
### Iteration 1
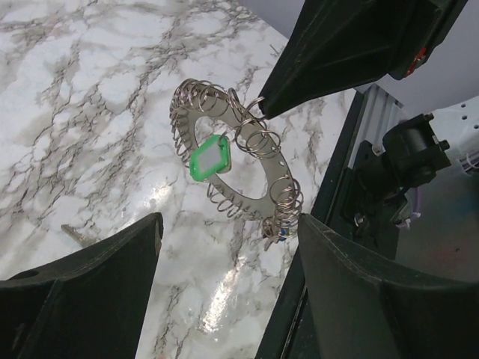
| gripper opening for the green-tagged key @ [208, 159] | 2 cm |

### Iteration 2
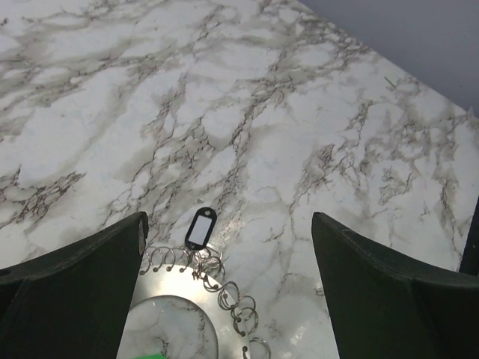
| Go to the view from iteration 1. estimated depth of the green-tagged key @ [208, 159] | 19 cm |
